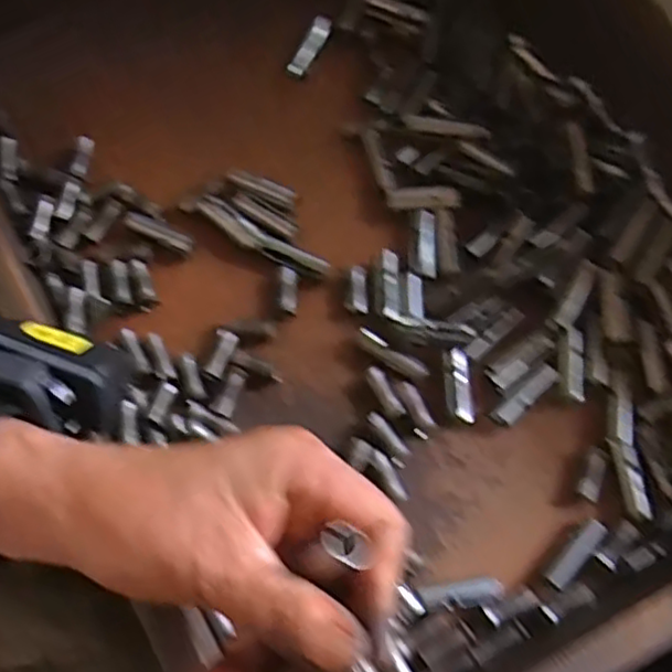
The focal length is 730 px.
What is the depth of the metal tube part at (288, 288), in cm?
37.3
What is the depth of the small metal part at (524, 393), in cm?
36.0
